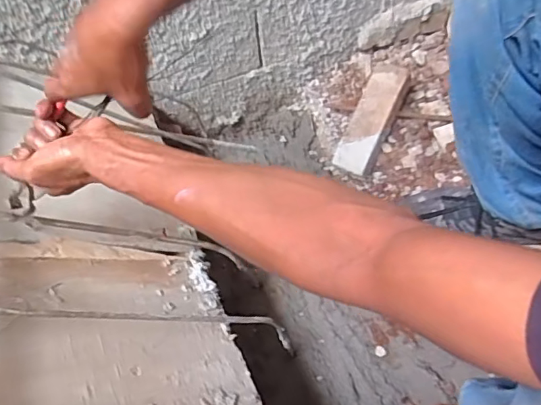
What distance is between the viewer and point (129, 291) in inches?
22.80

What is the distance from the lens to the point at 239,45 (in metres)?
0.890

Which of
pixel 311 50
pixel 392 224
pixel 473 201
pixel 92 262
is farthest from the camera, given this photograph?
pixel 311 50

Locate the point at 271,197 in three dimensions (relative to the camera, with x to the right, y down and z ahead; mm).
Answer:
(1, -4, 389)

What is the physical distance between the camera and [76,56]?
0.424 m

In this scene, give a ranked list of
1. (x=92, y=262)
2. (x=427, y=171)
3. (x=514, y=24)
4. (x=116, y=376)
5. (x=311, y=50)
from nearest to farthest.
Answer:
(x=514, y=24) → (x=116, y=376) → (x=92, y=262) → (x=427, y=171) → (x=311, y=50)

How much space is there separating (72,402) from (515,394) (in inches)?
14.73

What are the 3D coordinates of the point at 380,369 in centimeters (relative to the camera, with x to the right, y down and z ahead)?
(16.2, 24.7, 72.8)

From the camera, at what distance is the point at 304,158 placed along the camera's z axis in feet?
3.243

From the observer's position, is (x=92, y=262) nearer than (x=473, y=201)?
Yes

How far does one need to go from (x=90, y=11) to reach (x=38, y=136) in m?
0.152

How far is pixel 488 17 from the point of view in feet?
1.349

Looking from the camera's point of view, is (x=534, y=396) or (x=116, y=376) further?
(x=116, y=376)

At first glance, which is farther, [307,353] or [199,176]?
[307,353]

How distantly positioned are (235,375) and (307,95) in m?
0.628

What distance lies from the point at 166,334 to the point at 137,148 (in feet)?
0.723

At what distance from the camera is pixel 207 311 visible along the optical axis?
2.012 ft

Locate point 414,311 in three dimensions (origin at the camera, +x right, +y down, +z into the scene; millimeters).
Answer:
(87, 67, 300)

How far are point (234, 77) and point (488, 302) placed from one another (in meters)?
0.768

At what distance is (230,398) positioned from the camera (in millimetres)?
537

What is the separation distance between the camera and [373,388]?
0.712m

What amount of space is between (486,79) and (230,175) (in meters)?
0.259

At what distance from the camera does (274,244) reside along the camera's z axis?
37.0 centimetres
